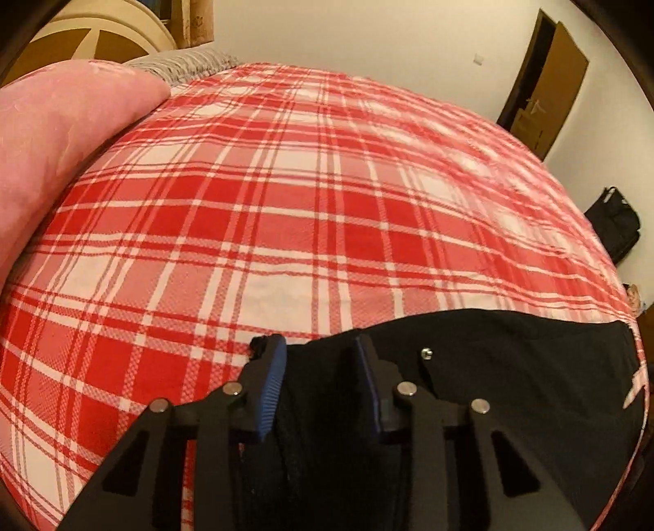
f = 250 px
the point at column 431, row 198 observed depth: 9.9 in.
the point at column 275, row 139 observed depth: 10.7 in.
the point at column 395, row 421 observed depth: 2.4 in.
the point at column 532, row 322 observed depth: 6.7 in.
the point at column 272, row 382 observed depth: 3.3 in.
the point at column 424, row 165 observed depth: 12.0 in.
